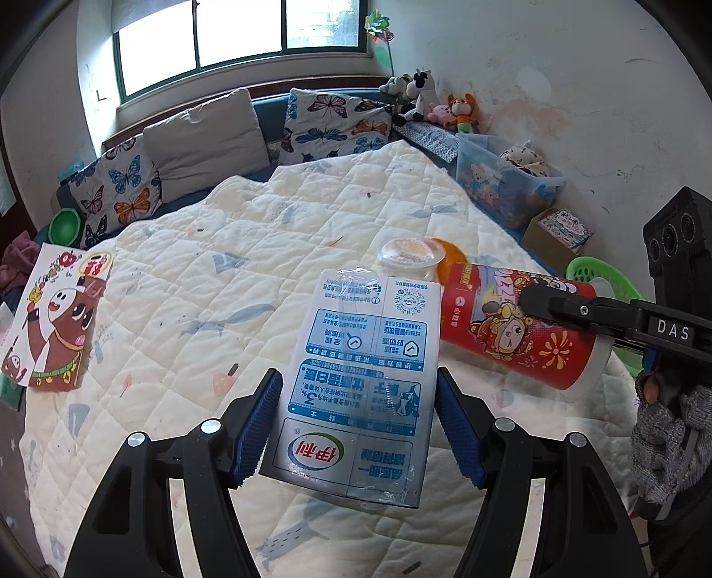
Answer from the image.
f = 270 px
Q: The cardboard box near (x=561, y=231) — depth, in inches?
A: Maybe 30.5 inches.
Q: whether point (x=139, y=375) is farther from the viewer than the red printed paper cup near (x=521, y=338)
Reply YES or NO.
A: YES
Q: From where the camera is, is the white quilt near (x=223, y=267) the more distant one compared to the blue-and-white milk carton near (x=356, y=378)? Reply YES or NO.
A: YES
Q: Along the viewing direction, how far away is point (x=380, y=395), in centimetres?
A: 10.0 centimetres or so.
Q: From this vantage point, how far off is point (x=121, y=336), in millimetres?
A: About 232 millimetres from the camera.
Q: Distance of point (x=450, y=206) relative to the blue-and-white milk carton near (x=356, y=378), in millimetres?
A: I'd say 370 millimetres.
